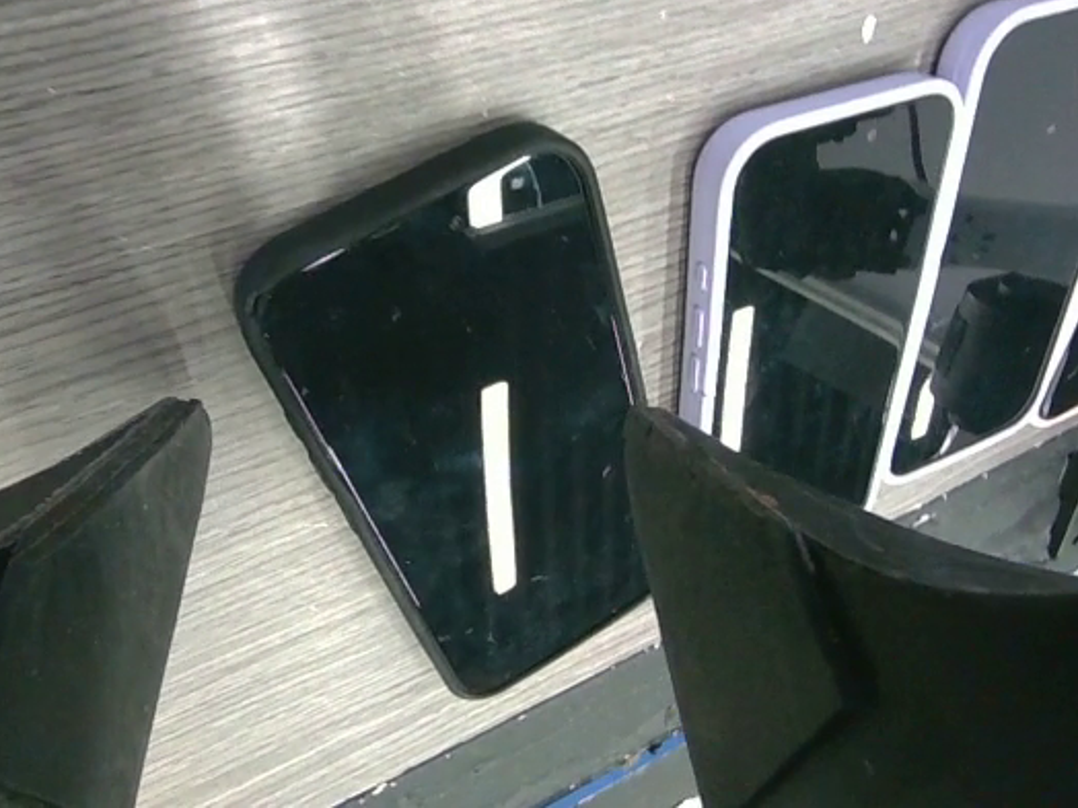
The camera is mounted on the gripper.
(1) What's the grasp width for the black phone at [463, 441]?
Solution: ~75 millimeters
